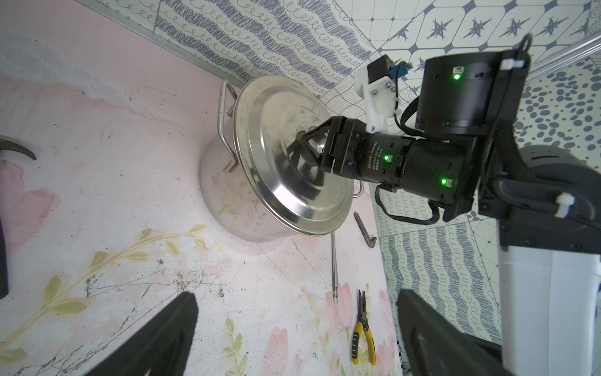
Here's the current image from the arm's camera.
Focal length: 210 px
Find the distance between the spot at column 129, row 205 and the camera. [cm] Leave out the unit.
31.7
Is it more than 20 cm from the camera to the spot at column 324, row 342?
yes
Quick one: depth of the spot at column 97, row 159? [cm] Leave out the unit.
30.8
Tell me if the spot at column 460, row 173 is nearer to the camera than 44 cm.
yes
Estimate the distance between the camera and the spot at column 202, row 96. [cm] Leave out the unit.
45.5
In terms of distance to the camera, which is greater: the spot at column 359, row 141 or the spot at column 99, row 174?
spot at column 99, row 174
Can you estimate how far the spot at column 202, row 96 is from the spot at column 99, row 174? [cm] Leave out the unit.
23.7
